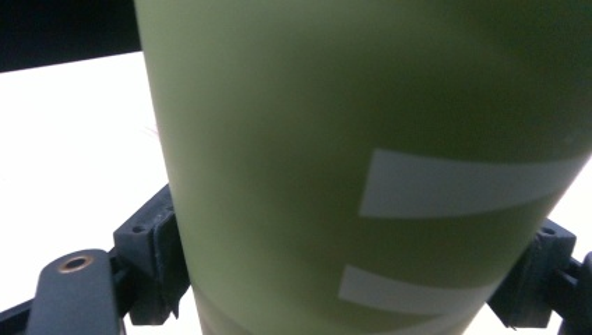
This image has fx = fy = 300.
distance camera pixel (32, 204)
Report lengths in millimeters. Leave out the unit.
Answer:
211
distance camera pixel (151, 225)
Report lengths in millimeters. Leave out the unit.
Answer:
67
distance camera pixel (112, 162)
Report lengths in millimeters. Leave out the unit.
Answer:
256
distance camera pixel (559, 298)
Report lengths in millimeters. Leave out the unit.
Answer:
65
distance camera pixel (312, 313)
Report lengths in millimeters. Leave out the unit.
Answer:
57
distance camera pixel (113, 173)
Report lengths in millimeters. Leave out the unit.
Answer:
243
